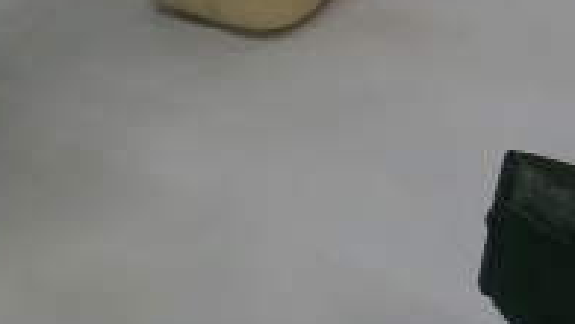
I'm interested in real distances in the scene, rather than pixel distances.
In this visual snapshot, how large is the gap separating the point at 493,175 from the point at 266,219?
0.242 feet

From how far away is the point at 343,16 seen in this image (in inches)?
11.61

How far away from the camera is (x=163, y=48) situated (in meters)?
0.280

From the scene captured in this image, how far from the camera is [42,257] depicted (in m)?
0.193

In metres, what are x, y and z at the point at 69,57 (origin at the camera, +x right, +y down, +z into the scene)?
(-0.098, -0.047, 0.276)

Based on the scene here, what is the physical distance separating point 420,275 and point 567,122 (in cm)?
8.7

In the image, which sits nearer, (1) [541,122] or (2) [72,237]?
(2) [72,237]

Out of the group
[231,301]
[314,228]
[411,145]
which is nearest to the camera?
[231,301]

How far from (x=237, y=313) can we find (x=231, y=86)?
106 millimetres

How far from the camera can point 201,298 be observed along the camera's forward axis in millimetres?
183

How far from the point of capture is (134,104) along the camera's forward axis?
25.0 cm

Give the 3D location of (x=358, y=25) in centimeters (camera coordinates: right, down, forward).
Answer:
(2.9, -6.0, 28.9)

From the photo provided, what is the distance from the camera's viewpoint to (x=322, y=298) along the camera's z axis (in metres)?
0.184

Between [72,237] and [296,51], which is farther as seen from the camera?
[296,51]

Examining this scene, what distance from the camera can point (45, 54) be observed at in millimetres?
280

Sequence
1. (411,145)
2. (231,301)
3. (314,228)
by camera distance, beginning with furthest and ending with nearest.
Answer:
(411,145) → (314,228) → (231,301)

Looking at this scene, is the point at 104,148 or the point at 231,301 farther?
the point at 104,148

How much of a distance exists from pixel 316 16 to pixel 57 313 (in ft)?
0.589

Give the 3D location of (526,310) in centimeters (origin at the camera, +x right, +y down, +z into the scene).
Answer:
(3.2, 2.0, 9.6)

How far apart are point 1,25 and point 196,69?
11.4 cm

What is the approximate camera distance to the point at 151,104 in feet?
0.819

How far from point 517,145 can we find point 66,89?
171 millimetres

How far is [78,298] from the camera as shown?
182 mm
